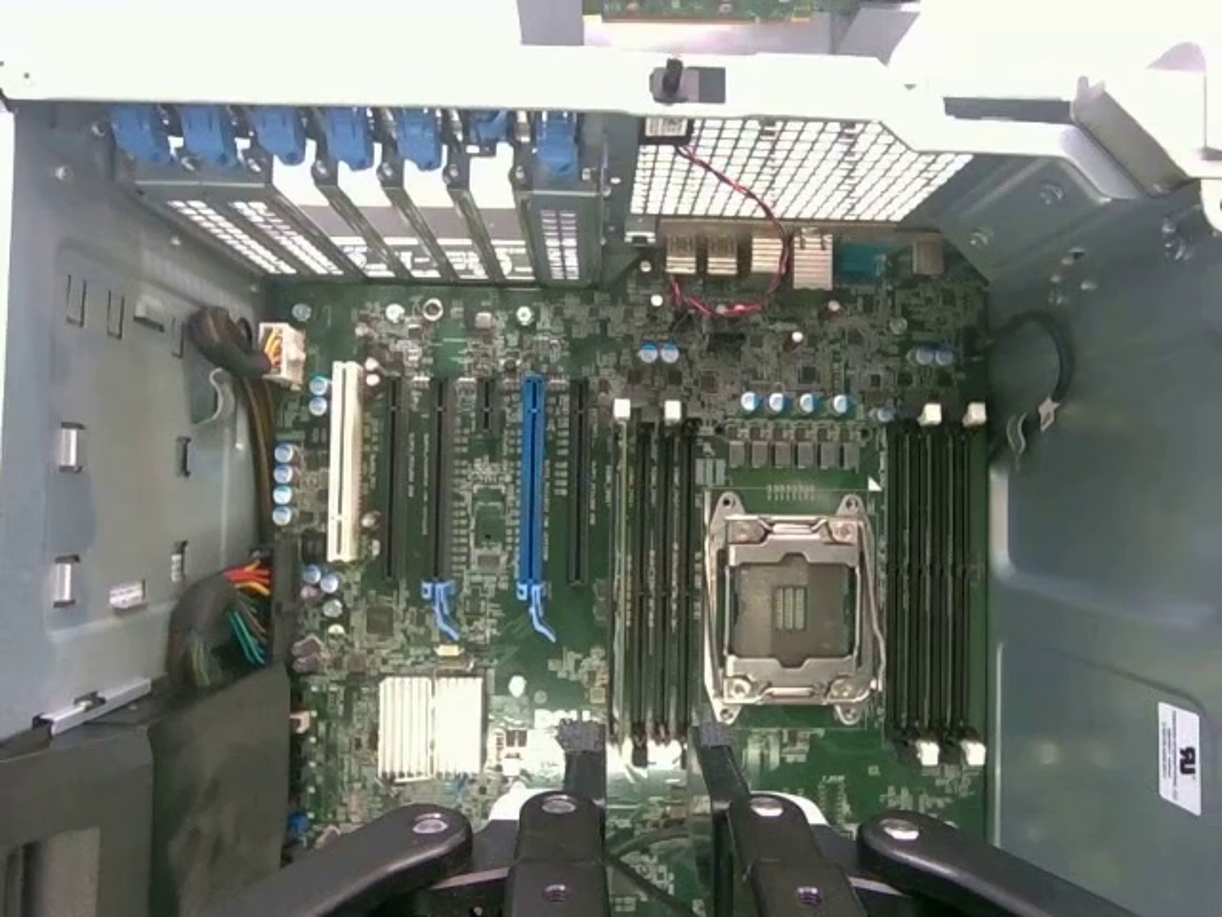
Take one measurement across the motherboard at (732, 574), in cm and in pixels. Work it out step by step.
Actual size ≈ 30.5 cm
Opposite edges: (302, 599), (985, 560)
Size in the image = √((985 − 302)² + (599 − 560)²) = 684 px
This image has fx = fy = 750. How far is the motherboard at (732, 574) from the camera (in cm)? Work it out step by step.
Distance = focal length × actual size / size in the image = 750 × 30.5 / 684 = 33.4 cm
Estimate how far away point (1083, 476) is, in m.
0.282
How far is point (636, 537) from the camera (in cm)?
33.5
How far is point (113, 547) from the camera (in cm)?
23.5
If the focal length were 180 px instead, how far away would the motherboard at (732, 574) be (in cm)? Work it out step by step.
Distance = focal length × actual size / size in the image = 180 × 30.5 / 684 = 8.0 cm
